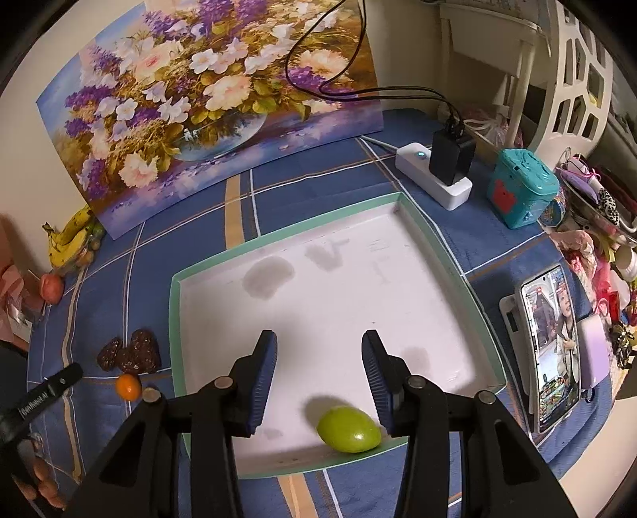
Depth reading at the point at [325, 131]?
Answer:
Around 365 millimeters.
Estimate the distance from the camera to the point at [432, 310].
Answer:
Around 217 millimeters.
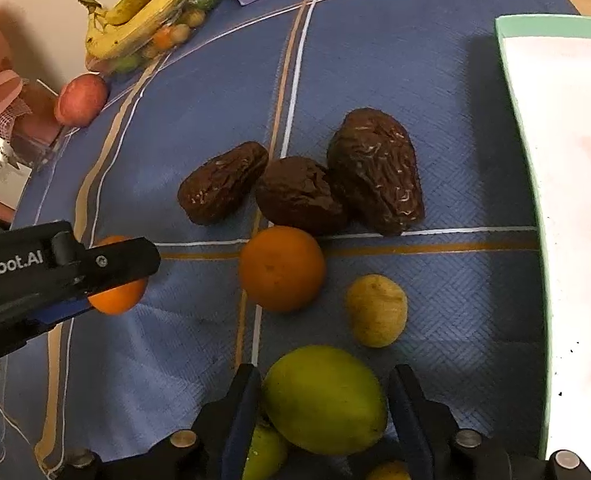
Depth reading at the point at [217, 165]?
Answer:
Around 181 millimeters.
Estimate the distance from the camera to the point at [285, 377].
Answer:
Around 105 millimeters.
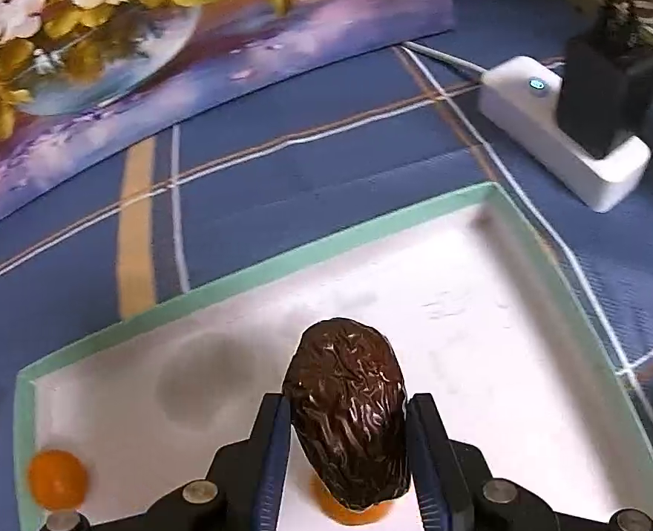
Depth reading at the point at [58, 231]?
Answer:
Around 317 millimeters.
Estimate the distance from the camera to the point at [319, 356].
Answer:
Around 118 millimeters.
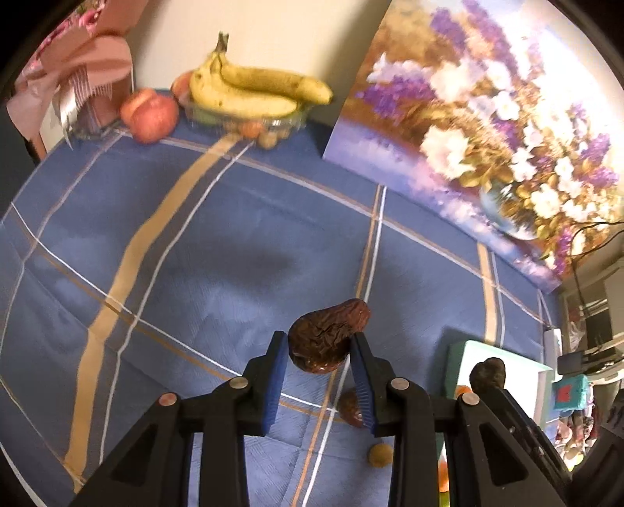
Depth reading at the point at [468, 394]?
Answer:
Around 63 millimeters.
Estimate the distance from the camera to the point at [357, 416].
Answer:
Around 173 millimeters.
